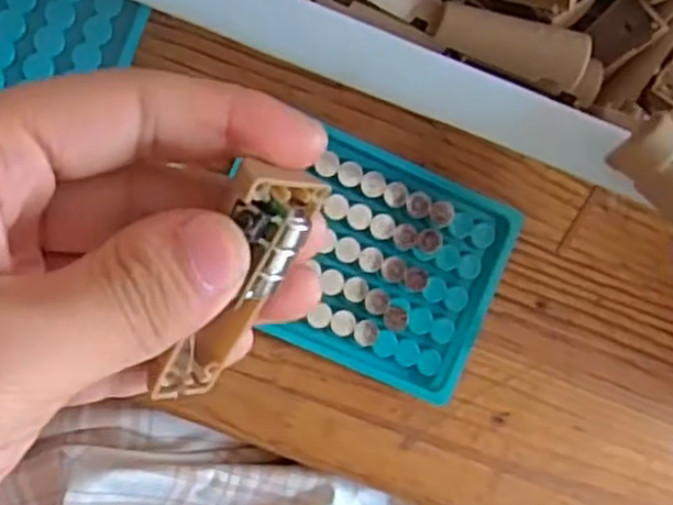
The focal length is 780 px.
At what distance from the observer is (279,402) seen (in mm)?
359

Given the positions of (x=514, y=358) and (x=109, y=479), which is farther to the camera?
(x=514, y=358)

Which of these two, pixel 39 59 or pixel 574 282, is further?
pixel 574 282

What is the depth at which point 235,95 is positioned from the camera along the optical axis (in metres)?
0.14

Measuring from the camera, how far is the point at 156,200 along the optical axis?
146 millimetres

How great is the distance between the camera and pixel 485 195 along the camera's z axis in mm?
370

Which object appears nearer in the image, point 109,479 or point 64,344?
point 64,344

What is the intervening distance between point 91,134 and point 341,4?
15.4 cm

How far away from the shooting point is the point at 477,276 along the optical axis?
0.37m

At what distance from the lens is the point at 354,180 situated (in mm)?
347

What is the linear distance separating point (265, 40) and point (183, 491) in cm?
22.7

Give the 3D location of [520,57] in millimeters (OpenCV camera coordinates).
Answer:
(61, -67, 269)

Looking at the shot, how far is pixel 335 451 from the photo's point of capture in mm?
369

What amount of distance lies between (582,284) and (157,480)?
0.22m

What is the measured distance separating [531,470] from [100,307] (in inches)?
12.42

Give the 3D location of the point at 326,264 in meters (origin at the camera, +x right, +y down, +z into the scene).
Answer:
(-0.006, 0.004, 0.349)

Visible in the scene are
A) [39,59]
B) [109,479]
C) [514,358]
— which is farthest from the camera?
[514,358]

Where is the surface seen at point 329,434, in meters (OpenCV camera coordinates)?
(-0.006, 0.081, 0.367)

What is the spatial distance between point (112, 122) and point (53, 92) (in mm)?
11

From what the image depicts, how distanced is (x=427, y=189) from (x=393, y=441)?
117 millimetres

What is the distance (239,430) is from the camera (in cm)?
35.4

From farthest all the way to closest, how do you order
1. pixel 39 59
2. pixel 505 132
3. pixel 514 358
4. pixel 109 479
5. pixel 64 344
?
pixel 514 358, pixel 109 479, pixel 39 59, pixel 505 132, pixel 64 344

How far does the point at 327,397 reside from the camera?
0.36 m
